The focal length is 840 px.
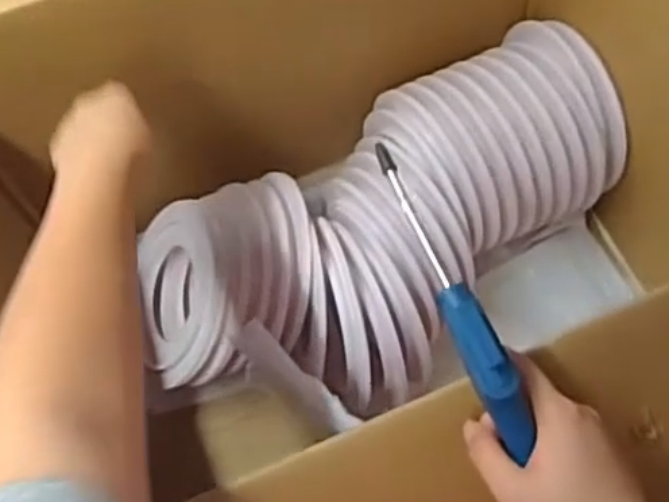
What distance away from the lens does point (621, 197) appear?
92.1cm

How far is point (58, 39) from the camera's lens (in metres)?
0.635

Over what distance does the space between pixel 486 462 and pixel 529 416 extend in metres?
0.034

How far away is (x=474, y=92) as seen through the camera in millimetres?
847

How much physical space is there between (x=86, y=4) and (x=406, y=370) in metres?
0.423

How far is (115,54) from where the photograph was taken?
0.651m

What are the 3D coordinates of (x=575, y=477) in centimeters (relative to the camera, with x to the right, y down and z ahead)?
(12.5, 11.7, 43.2)

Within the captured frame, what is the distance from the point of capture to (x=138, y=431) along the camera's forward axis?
1.408 ft

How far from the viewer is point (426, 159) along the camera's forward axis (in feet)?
2.694

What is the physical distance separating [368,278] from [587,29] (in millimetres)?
340

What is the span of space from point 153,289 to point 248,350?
207 millimetres

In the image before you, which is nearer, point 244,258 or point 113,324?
point 113,324

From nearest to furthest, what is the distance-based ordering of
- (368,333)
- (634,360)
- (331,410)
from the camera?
1. (634,360)
2. (331,410)
3. (368,333)

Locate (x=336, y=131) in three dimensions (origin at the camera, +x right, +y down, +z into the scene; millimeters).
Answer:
(2, -135, 950)

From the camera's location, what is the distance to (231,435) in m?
0.891

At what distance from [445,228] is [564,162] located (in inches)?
5.84

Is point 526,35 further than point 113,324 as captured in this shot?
Yes

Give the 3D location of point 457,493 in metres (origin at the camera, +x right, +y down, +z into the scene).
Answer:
(0.082, 0.161, 0.555)

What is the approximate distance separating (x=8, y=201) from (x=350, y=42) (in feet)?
1.221

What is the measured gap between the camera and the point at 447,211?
2.643 feet

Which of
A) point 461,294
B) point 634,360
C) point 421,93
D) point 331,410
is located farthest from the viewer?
point 421,93

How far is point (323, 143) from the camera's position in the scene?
0.956 metres

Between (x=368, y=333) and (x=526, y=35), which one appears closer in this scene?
(x=368, y=333)
